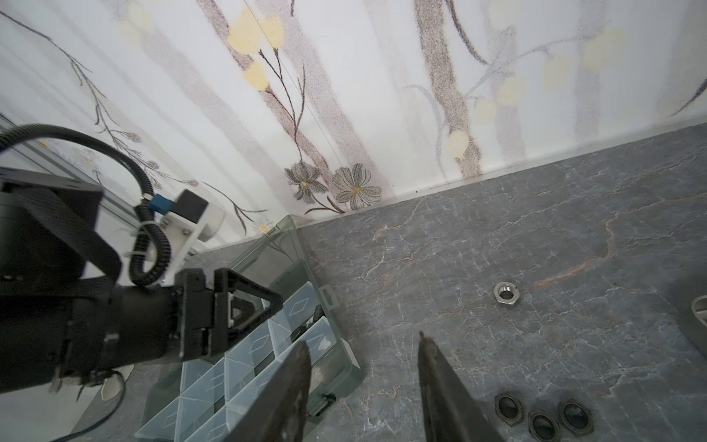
Operator: Determine whether the spot at pixel (81,263) or the spot at pixel (633,214) is closer to the camera.
Robot: The spot at pixel (81,263).
Operator: How far apart, point to point, are the spot at pixel (630,45) and the spot at pixel (381,132)?
Robot: 32.0 cm.
Operator: Is the spot at pixel (381,132) more remote from the camera than the silver nut at (505,293)? Write 1 for yes and 0 for no.
Robot: 1
Operator: The spot at pixel (157,309) and the spot at pixel (430,204): which one is nearer to the camera?
Robot: The spot at pixel (157,309).
